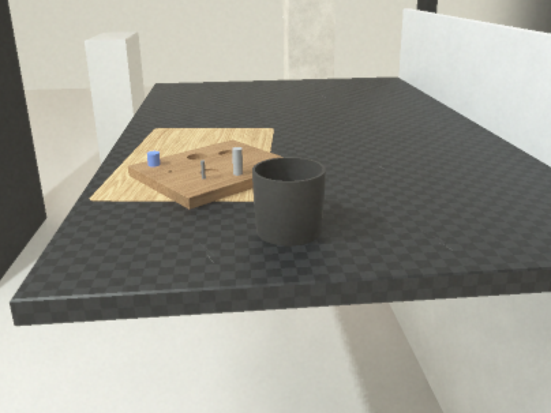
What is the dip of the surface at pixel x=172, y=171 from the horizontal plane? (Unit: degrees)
about 0°
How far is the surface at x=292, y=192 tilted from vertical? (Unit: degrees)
about 1°
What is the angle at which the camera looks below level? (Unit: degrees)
about 24°
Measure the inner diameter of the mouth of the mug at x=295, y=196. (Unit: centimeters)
about 7.5 cm
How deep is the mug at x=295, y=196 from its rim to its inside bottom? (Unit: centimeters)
about 6.8 cm
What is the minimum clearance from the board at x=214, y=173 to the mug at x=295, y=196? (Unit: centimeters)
about 7.7 cm
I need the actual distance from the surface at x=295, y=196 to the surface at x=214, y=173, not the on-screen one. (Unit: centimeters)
about 22.5 cm
